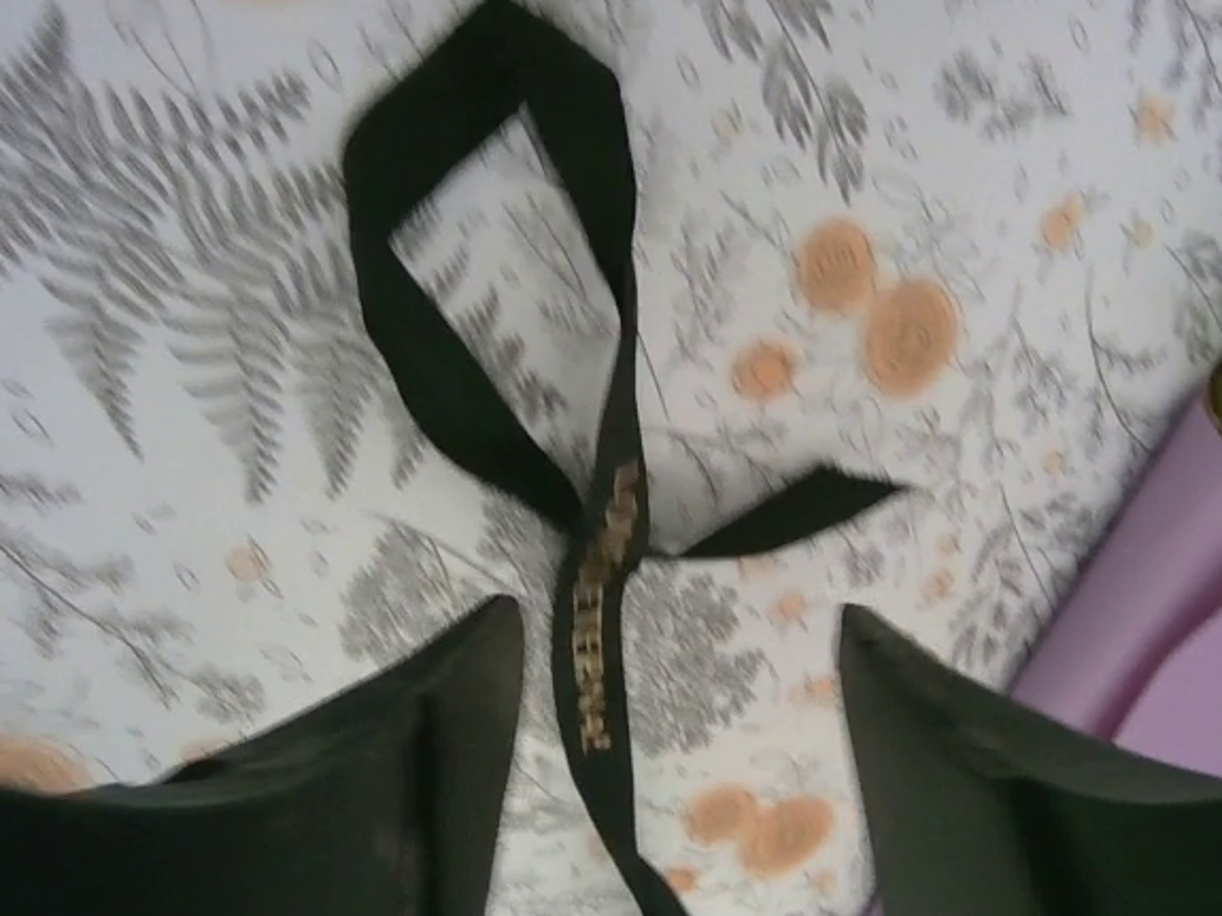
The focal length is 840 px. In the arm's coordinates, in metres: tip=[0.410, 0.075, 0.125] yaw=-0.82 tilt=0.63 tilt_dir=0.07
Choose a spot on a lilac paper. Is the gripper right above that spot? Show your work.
Lilac paper: at (1193, 536)
Going straight down, the gripper lands at: (525, 443)
Offset right in the image ≈ 0.254 m
Offset up in the image ≈ -0.062 m
Image right, in the arm's axes = (cos(yaw), sin(yaw)) = (cos(-0.82), sin(-0.82)) = (0.682, -0.731)
Image up, in the arm's axes = (-sin(yaw), cos(yaw)) = (0.731, 0.682)
Move = offset right × image right + offset up × image up = 0.254 × (0.682, -0.731) + (-0.062) × (0.731, 0.682) = (0.128, -0.228) m
Goal = tip + move = (0.410, 0.075) + (0.128, -0.228) = (0.538, -0.153) m
Distance to move = √(0.128² + (-0.228)²) = 0.261 m
Lined up (within 0.02 m)? 0.261 ≥ 0.02, so no
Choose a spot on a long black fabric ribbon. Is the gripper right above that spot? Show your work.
Long black fabric ribbon: at (502, 62)
Going straight down, the gripper lands at: (525, 443)
Offset right in the image ≈ 0.001 m
Offset up in the image ≈ 0.099 m
Image right, in the arm's axes = (cos(yaw), sin(yaw)) = (cos(-0.82), sin(-0.82)) = (0.682, -0.731)
Image up, in the arm's axes = (-sin(yaw), cos(yaw)) = (0.731, 0.682)
Move = offset right × image right + offset up × image up = 0.001 × (0.682, -0.731) + 0.099 × (0.731, 0.682) = (0.073, 0.067) m
Goal = tip + move = (0.410, 0.075) + (0.073, 0.067) = (0.483, 0.142) m
Distance to move = √(0.073² + 0.067²) = 0.099 m
Lined up (within 0.02 m)? 0.099 ≥ 0.02, so no
